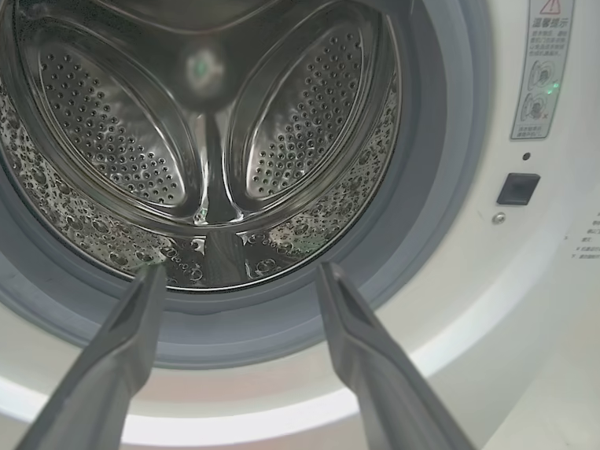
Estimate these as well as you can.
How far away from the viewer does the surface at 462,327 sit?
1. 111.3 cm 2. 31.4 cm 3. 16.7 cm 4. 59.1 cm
2
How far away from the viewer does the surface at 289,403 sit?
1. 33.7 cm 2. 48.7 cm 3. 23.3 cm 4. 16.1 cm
1
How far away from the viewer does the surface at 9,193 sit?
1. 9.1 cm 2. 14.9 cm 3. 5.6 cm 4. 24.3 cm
4
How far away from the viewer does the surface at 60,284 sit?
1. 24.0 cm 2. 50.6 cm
1
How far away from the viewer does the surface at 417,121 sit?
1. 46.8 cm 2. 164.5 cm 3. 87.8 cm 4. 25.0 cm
4
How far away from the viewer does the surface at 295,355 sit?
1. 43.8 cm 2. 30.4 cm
2
